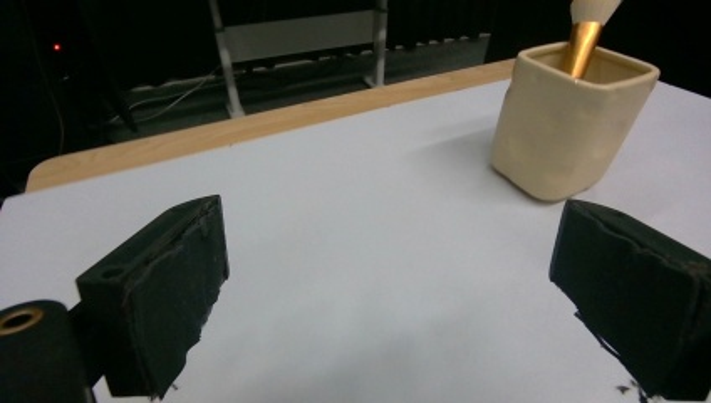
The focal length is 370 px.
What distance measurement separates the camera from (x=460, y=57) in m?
2.401

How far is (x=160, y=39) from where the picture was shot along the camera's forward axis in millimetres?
1782

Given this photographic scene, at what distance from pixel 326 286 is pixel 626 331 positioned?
201 mm

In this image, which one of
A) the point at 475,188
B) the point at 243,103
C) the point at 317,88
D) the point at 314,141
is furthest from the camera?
the point at 317,88

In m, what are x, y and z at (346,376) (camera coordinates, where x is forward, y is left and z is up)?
(0.208, 0.005, -0.100)

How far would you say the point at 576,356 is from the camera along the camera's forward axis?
0.715 feet

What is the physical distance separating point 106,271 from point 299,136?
35.9cm

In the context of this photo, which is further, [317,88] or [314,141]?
[317,88]

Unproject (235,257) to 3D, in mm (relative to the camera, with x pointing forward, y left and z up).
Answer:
(274, 90, -42)

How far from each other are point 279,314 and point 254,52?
1.656m

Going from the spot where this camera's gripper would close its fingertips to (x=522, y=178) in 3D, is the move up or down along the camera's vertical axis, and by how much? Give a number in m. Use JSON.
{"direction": "up", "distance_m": 0.028}

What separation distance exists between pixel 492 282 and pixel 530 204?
0.104 m

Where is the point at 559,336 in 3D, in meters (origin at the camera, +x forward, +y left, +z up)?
(0.228, -0.128, -0.085)

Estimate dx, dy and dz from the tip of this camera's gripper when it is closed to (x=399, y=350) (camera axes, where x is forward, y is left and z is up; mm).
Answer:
(107, -17, -82)

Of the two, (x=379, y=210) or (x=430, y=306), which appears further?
(x=379, y=210)

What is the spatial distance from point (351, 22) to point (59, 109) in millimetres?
1241

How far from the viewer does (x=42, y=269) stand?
26.3 cm

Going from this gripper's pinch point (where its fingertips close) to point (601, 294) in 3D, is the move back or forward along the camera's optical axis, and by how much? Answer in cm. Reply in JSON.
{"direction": "back", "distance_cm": 3.5}

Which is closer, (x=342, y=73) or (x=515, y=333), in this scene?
(x=515, y=333)

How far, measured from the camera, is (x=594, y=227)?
3.14 inches

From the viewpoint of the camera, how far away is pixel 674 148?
398 millimetres

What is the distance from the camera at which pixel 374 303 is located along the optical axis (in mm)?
245

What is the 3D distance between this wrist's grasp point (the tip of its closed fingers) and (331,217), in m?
0.198

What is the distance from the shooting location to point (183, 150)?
0.421m

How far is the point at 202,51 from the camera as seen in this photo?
75.09 inches

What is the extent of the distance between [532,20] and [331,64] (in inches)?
47.79

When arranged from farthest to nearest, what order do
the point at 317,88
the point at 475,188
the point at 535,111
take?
the point at 317,88, the point at 475,188, the point at 535,111
